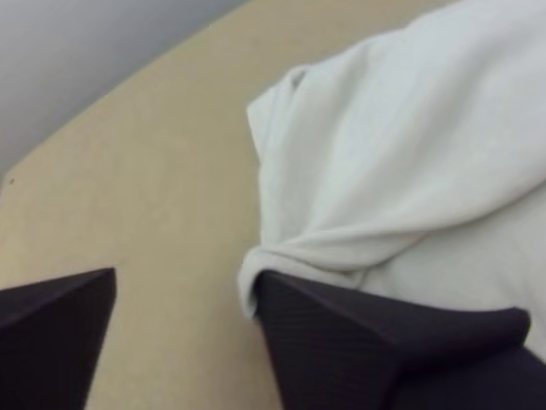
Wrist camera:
### Distance from camera to the point at (213, 225) minus distance to the point at (419, 378): what is it?
Options: 13 cm | 27 cm
13 cm

### Find the depth of the point at (372, 190).
Options: 12 cm | 5 cm | 19 cm | 8 cm
12 cm

### which one is more distant the point at (30, 276) or the point at (383, 116)
Options: the point at (383, 116) | the point at (30, 276)
the point at (30, 276)

### Which is further off, the point at (251, 82) or the point at (366, 281)?
Options: the point at (251, 82) | the point at (366, 281)
the point at (251, 82)

### How far is the point at (366, 281) from the point at (30, 276)?
Options: 81 cm | 42 cm | 12 cm | 22 cm
22 cm

